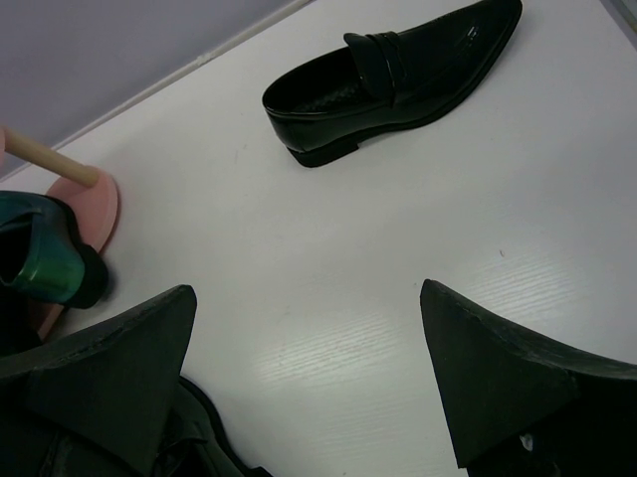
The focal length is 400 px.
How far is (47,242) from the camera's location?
515 mm

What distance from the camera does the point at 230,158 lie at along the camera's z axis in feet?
1.843

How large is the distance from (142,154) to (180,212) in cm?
15.0

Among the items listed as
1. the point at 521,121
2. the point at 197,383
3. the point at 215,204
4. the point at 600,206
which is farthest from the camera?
the point at 215,204

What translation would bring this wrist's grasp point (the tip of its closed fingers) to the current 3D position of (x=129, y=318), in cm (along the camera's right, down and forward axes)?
(-4.6, 0.1, -4.5)

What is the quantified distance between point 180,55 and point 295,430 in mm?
611

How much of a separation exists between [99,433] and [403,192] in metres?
0.399

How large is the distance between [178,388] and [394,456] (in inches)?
10.08

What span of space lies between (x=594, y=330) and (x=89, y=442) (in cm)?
38.7

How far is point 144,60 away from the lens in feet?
2.150

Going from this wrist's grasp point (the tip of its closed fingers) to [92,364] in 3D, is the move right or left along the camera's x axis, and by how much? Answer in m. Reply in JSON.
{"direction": "left", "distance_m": 0.043}

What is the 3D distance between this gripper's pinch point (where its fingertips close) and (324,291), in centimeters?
30.1

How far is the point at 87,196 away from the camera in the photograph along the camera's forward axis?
2.029ft

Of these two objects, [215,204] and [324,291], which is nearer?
[324,291]

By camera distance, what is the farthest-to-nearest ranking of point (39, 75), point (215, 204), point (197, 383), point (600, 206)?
point (39, 75)
point (215, 204)
point (197, 383)
point (600, 206)

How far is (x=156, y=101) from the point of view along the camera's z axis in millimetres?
667

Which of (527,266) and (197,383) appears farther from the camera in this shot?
(197,383)

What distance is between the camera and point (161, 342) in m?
0.118

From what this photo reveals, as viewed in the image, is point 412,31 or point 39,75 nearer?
point 412,31

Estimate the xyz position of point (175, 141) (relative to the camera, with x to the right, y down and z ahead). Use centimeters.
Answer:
(-22.8, -15.8, 61.8)

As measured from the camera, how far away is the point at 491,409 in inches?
3.49

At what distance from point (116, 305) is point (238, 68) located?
403mm

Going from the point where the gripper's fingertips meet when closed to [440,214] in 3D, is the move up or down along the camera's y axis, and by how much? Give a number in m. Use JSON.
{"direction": "up", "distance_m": 0.048}

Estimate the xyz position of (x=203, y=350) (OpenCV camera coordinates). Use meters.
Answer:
(-0.146, 0.136, 0.489)

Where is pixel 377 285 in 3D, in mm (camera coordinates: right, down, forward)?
(62, 48, 425)

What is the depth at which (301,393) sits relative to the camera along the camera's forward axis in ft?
1.395

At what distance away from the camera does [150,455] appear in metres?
0.110
